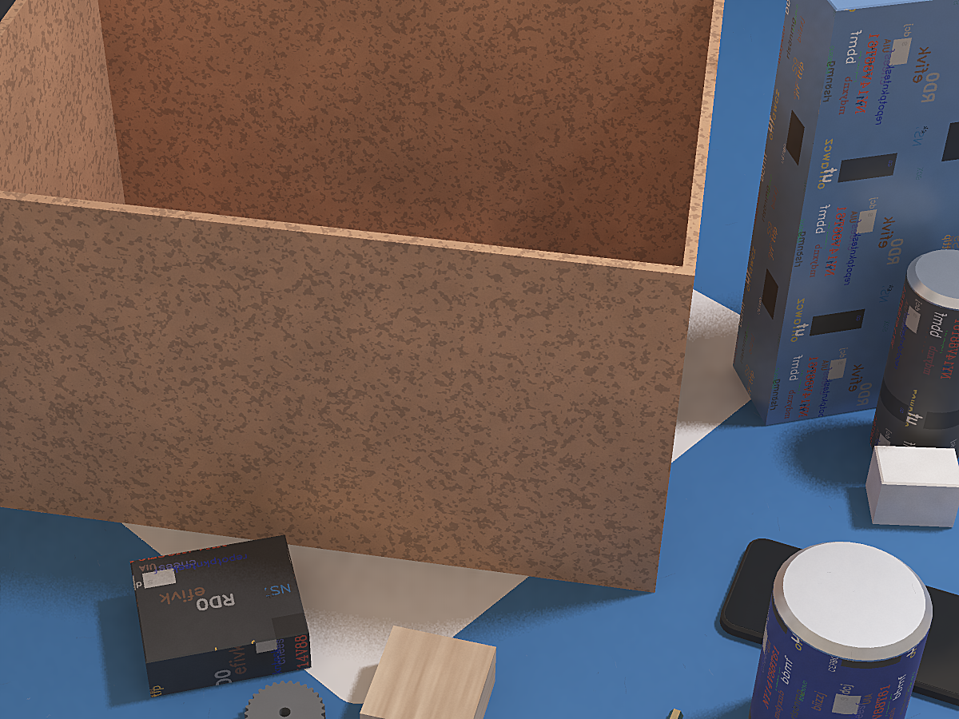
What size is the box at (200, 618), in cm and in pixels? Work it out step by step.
Real span ~ 8.3 cm
Edges: (140, 629), (300, 601)
Apparent span = sqrt((300 - 140)**2 + (629 - 601)**2) = 162 px
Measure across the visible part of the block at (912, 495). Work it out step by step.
Real span ~ 4.4 cm
Edges: (911, 525), (914, 448)
Apparent span = sqrt((914 - 911)**2 + (525 - 448)**2) = 77 px
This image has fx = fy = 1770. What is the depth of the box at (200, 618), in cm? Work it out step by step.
Distance = focal length * real span / apparent span = 1770 * 8.3 / 162 = 90.7 cm
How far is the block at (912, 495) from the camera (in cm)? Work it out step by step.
Distance = focal length * real span / apparent span = 1770 * 4.4 / 77 = 101.1 cm
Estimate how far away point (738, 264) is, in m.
1.201
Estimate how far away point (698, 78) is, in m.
1.099
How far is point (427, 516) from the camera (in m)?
0.963
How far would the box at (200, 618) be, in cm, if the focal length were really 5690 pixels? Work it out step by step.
Distance = focal length * real span / apparent span = 5690 * 8.3 / 162 = 291.5 cm
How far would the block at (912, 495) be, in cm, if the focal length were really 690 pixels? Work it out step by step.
Distance = focal length * real span / apparent span = 690 * 4.4 / 77 = 39.4 cm
